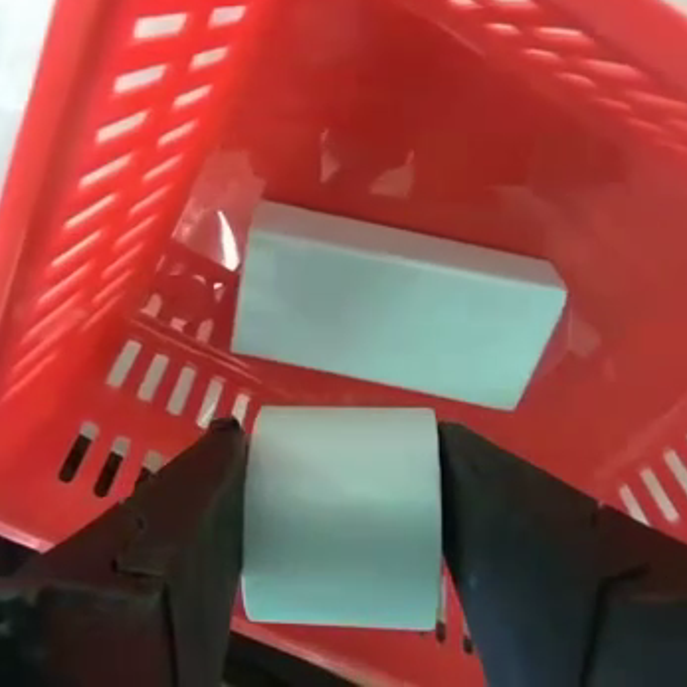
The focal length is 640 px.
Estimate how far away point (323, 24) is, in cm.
12.7
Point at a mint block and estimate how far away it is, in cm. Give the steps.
Location: (341, 511)
Opposite edges: (342, 408), (342, 626)
Size in pixels = 626 - 408 = 218 px
Physical size ≈ 3.3 cm
Distance from the camera = focal length × physical size / size in pixels = 640 × 3.3 / 218 = 9.7 cm
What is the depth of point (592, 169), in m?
0.141
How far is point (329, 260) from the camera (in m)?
0.140
